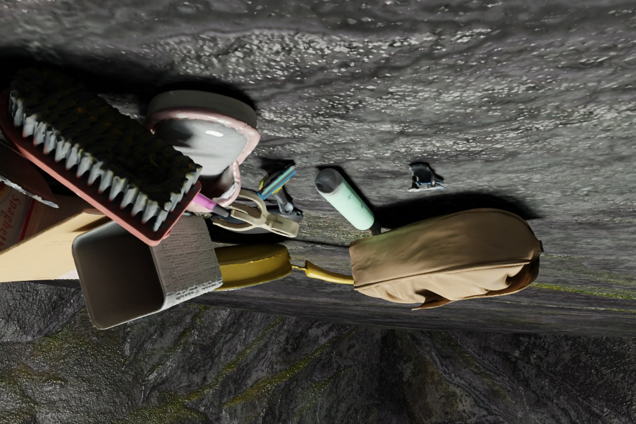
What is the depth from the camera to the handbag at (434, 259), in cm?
61.3
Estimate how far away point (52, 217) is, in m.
0.655
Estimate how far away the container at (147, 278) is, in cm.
52.8
